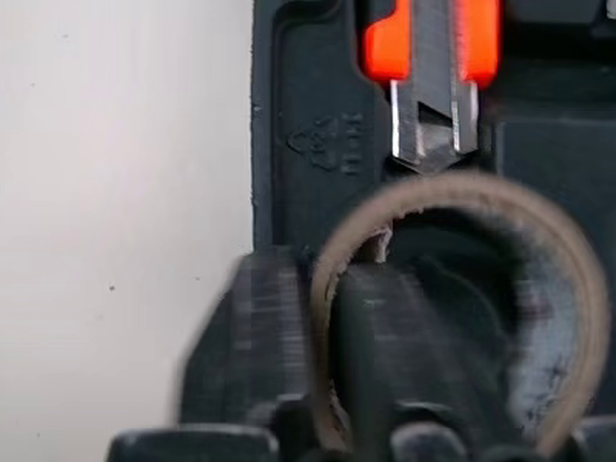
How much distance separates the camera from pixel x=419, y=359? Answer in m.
Depth: 0.073 m.

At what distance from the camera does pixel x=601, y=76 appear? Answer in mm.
I'd estimate 141 mm.

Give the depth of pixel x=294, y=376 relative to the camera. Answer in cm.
6.9 cm from the camera.

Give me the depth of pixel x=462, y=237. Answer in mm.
Depth: 127 mm.

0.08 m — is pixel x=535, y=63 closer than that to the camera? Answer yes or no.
no

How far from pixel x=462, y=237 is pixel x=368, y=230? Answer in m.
That's roughly 0.021 m.

